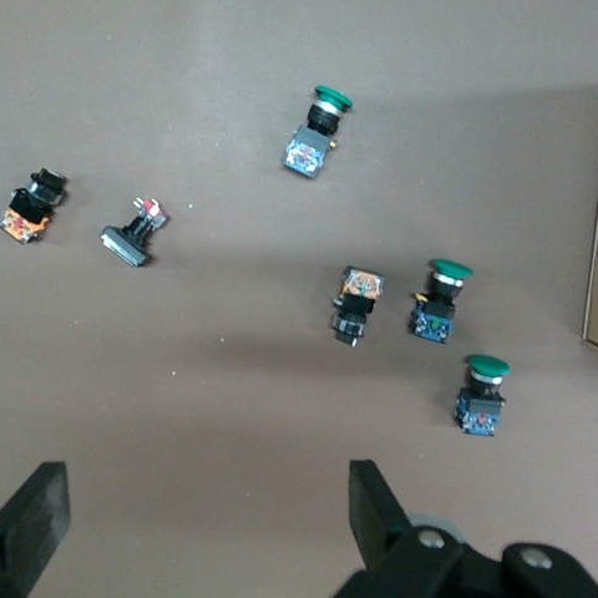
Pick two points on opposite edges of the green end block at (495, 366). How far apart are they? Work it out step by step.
Physical span ≈ 3.7 cm
Endpoints: (471, 366), (510, 366)
Apparent span = 510 - 471 = 39 px
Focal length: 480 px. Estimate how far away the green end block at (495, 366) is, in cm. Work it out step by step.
Depth = focal length × physical span / apparent span = 480 × 3.7 / 39 = 45.5 cm
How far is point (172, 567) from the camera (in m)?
0.597
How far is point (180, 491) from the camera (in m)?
0.572
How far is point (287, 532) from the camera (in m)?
0.571
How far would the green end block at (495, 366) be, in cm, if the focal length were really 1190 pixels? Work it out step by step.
Depth = focal length × physical span / apparent span = 1190 × 3.7 / 39 = 112.9 cm
